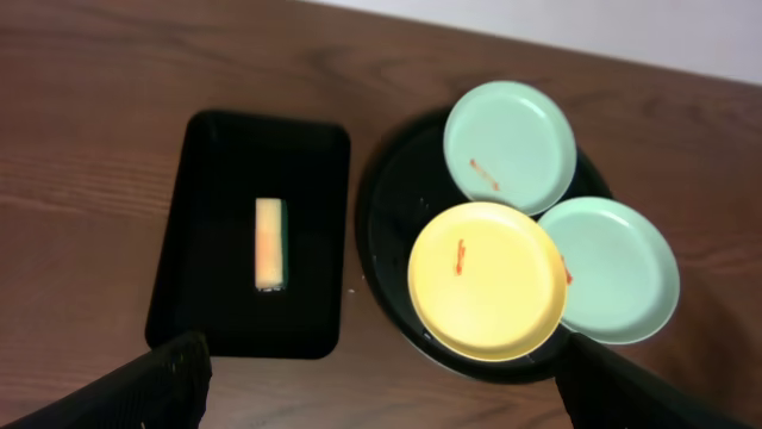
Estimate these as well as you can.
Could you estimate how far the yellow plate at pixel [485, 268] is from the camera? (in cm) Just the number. 46.8
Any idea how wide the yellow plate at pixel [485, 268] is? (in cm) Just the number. 18.1
